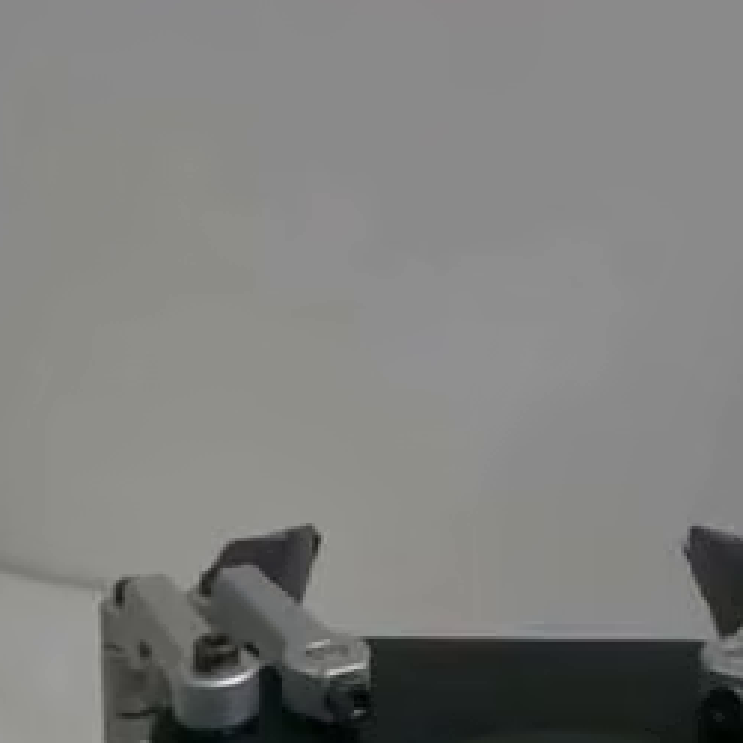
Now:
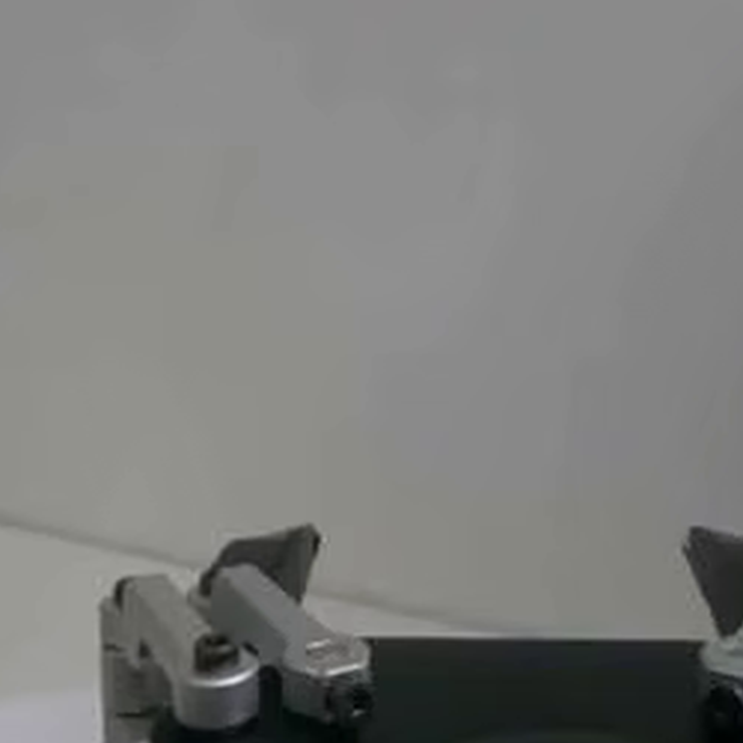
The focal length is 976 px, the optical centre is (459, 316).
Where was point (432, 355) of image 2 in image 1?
[586, 431]
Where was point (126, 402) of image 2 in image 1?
[275, 482]
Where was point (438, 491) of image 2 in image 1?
[594, 571]
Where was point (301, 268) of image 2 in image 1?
[450, 346]
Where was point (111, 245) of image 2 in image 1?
[259, 326]
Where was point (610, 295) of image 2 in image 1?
out of view
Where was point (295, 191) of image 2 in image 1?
[443, 269]
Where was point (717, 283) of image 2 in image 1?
out of view
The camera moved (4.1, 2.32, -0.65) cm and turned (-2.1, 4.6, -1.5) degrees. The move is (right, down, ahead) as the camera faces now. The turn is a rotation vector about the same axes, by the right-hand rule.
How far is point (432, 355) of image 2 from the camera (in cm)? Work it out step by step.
Same point in image 1: (586, 431)
Lens distortion: small
Corrected for the turn = (586, 431) rotated by (2.1, -4.6, 1.5) degrees = (504, 396)
Shift in x = 504 - 432 = 72 px
Pixels from centre = 504 - 459 = 45 px
Depth = (focal length * move right - pixels from centre * move ahead) / shift = (976 * 4.1 - 45 * (-0.65)) / 72 = (4001.6 - (-29.25)) / 72 = 4030.85 / 72 = 56.0 cm
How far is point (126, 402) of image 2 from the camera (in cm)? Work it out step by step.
Same point in image 1: (275, 482)
Lens distortion: small
Corrected for the turn = (275, 482) rotated by (2.1, -4.6, 1.5) degrees = (190, 442)
Shift in x = 190 - 126 = 64 px
Pixels from centre = 190 - 459 = -269 px
Depth = (focal length * move right - pixels from centre * move ahead) / shift = (976 * 4.1 - (-269) * (-0.65)) / 64 = (4001.6 - 174.85) / 64 = 3826.75 / 64 = 59.8 cm
